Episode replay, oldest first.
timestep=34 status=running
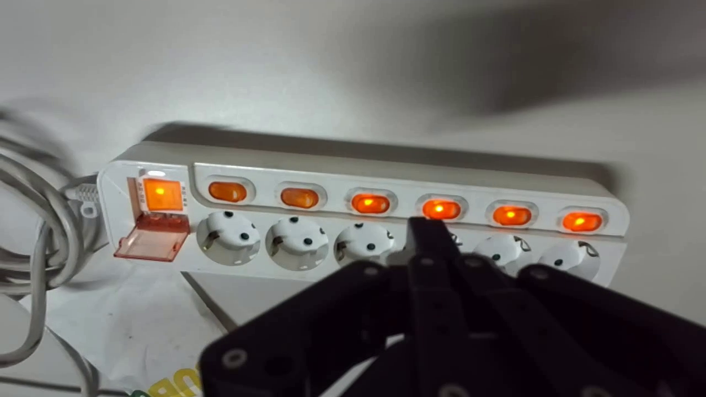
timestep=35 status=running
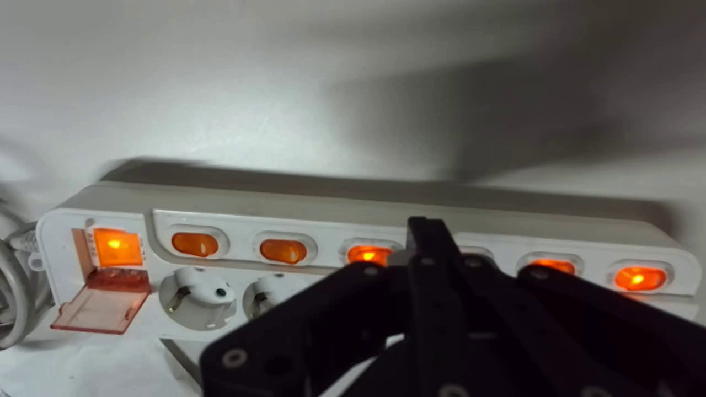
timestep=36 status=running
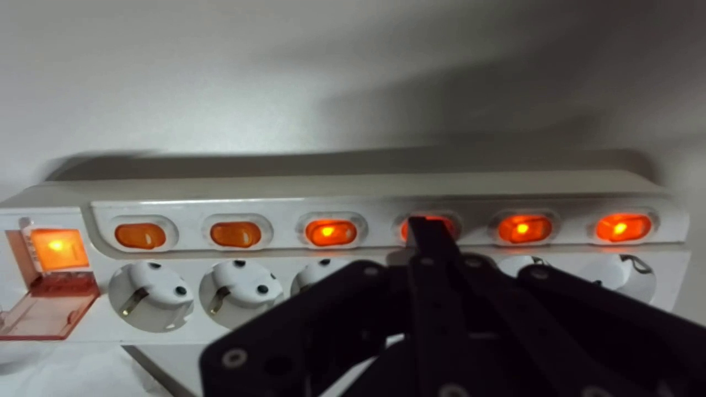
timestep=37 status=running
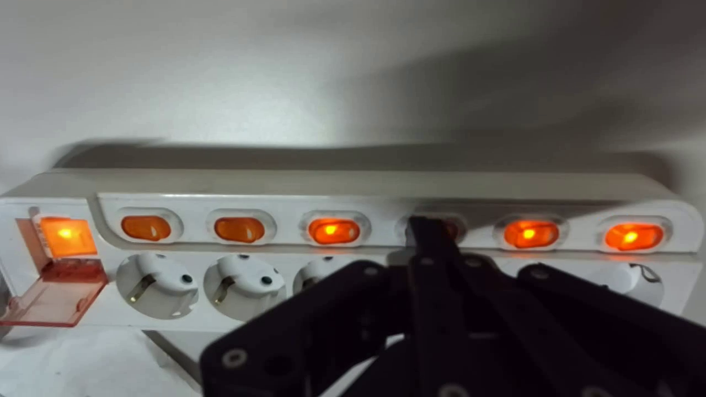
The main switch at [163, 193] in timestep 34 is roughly 2.2 cm across.
